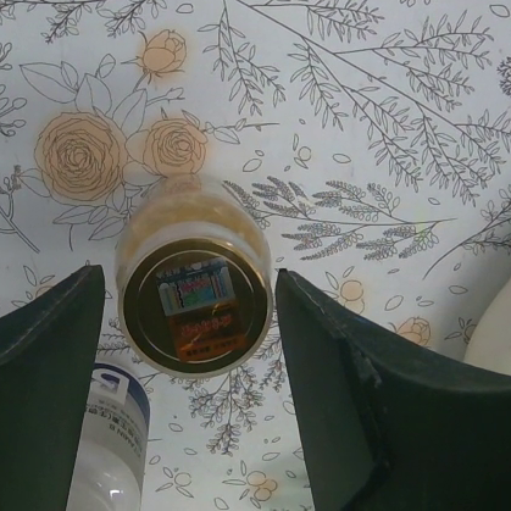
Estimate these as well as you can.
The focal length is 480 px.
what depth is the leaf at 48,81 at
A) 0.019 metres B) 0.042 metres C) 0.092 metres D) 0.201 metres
D)
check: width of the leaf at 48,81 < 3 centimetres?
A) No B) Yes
B)
